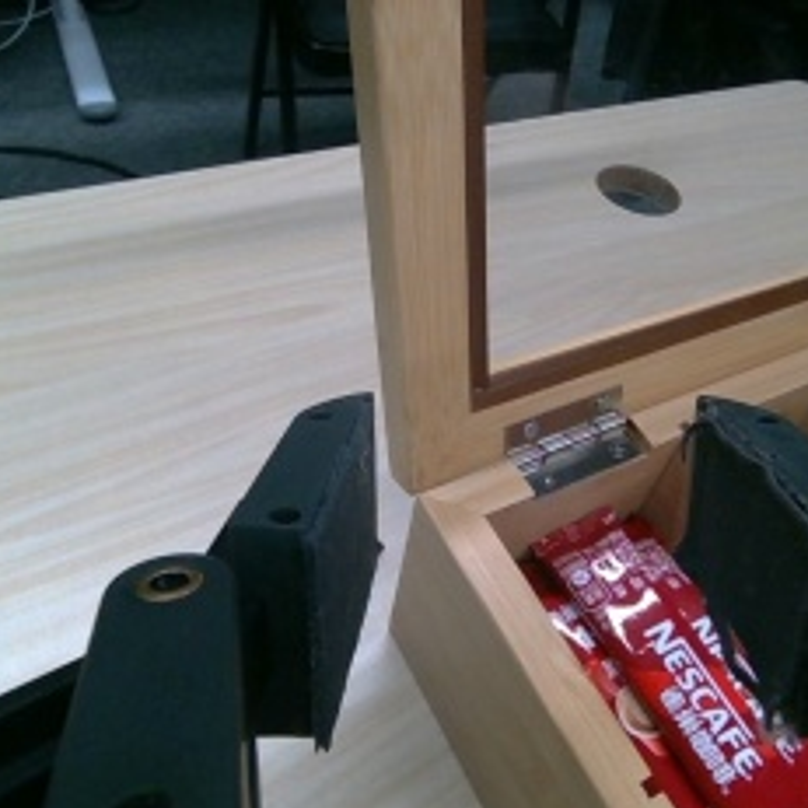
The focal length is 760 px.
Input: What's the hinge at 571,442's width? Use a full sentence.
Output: The true width of the hinge at 571,442 is 1.7 centimetres.
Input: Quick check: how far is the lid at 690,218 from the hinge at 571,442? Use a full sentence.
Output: The hinge at 571,442 lies at a distance from the lid at 690,218 of about 7.0 centimetres.
